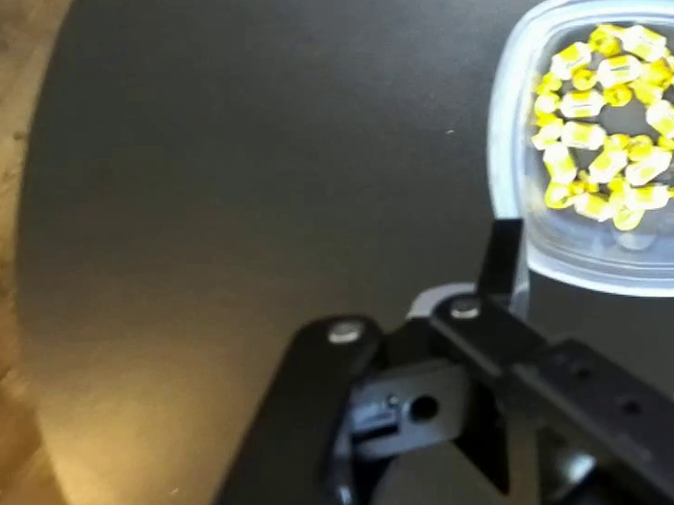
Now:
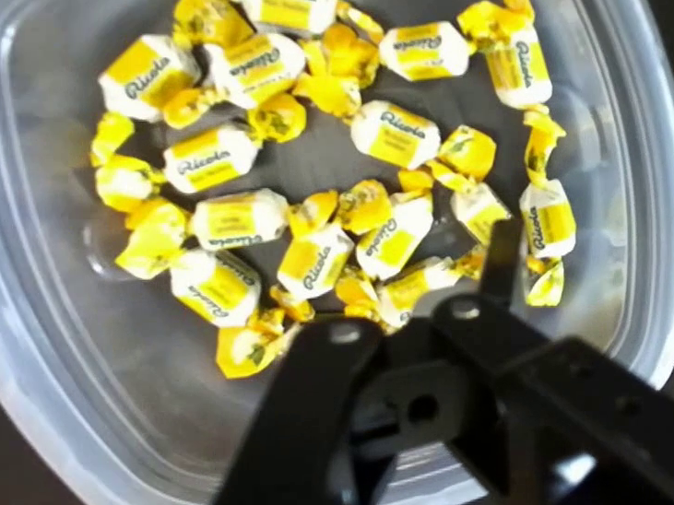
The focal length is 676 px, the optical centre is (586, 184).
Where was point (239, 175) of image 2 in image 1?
[591, 115]
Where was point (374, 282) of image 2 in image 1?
[630, 185]
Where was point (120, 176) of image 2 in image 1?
[546, 101]
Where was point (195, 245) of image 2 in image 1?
[560, 141]
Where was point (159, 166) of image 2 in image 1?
[560, 101]
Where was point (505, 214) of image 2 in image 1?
out of view
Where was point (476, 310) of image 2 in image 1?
on the gripper
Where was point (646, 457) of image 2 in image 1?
on the gripper
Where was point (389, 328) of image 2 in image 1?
[630, 209]
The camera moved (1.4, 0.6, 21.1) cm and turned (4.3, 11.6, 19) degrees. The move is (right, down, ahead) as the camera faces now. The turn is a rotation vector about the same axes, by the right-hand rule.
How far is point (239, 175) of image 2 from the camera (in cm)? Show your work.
In image 1: (591, 115)
Lens distortion: small
Corrected for the turn = (591, 115) rotated by (-4.3, -11.6, -19) degrees = (440, 189)
Shift in x = 440 - 239 = 201 px
Pixels from centre = 440 - 586 = -146 px
Depth = (focal length × move right - pixels from centre × move ahead) / shift = (676 × 1.4 - (-146) × 21.1) / 201 = (946.4 - (-3080.6)) / 201 = 4027 / 201 = 20.0 cm
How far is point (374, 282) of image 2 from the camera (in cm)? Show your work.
In image 1: (630, 185)
Lens distortion: small
Corrected for the turn = (630, 185) rotated by (-4.3, -11.6, -19) degrees = (501, 243)
Shift in x = 501 - 374 = 127 px
Pixels from centre = 501 - 586 = -85 px
Depth = (focal length × move right - pixels from centre × move ahead) / shift = (676 × 1.4 - (-85) × 21.1) / 127 = (946.4 - (-1793.5)) / 127 = 2739.9 / 127 = 21.6 cm
